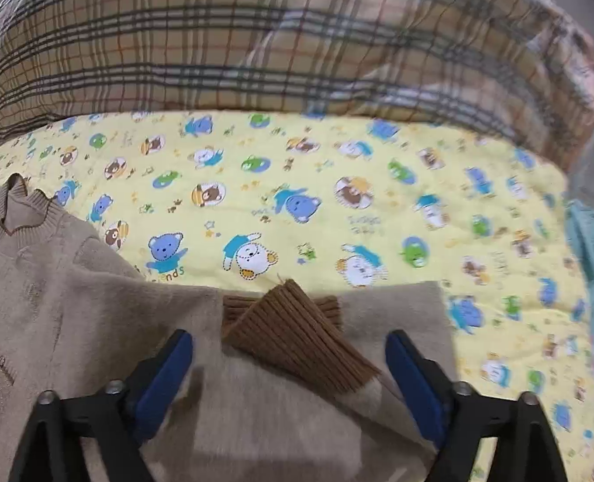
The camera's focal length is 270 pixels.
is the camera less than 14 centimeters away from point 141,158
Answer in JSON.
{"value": false}

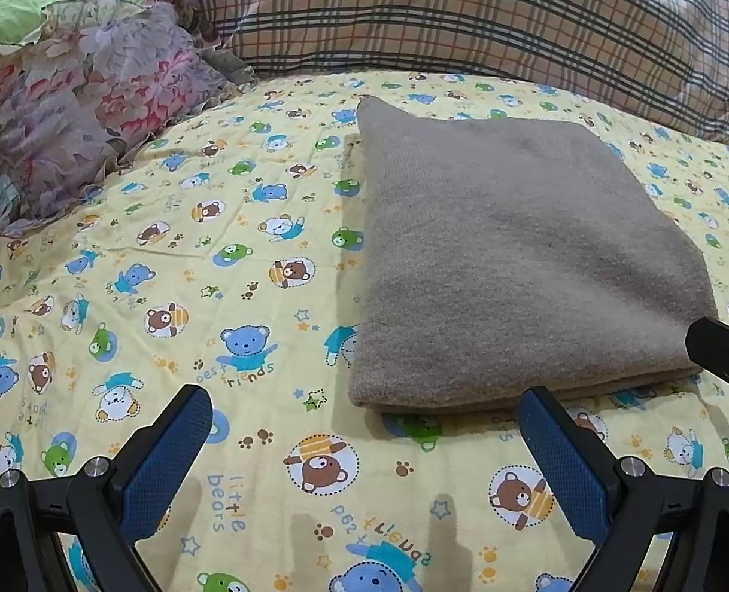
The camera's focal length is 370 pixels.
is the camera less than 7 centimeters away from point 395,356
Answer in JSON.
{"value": false}

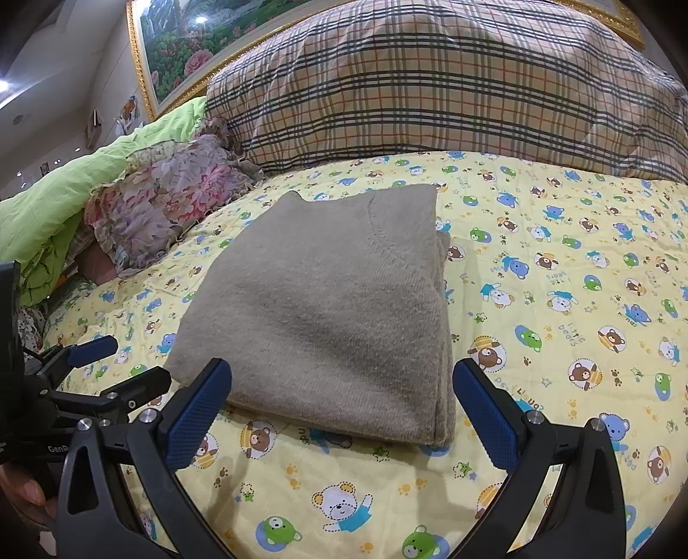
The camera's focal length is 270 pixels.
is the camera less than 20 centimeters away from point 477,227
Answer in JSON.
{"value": false}

